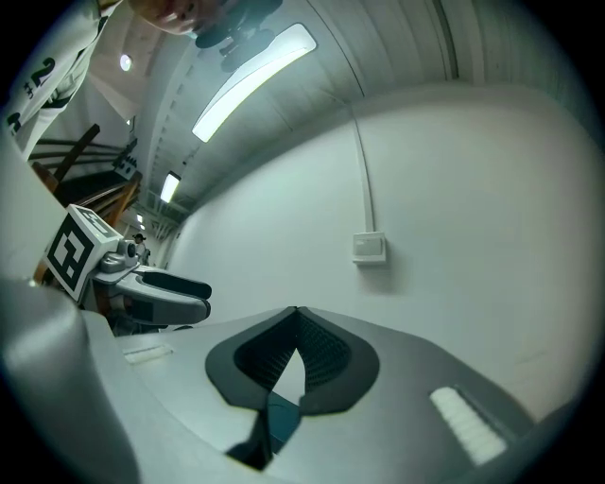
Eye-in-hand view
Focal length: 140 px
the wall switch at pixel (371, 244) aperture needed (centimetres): 8
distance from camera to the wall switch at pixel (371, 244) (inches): 14
